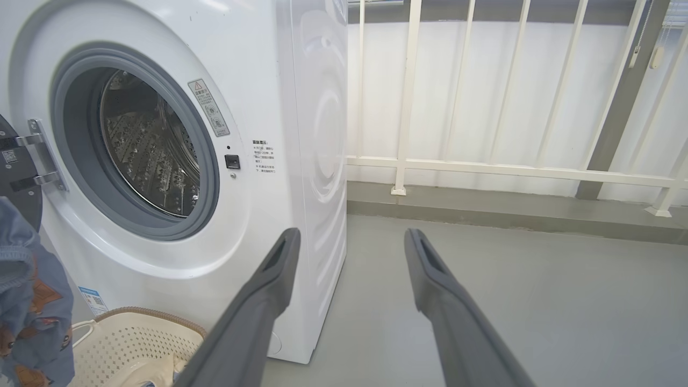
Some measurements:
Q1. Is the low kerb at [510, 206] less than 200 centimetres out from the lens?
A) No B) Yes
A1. B

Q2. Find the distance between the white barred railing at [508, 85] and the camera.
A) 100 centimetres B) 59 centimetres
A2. A

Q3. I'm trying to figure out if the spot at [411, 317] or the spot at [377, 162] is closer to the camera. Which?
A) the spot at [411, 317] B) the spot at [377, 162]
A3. A

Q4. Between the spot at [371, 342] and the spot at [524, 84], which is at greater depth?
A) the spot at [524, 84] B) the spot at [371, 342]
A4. A

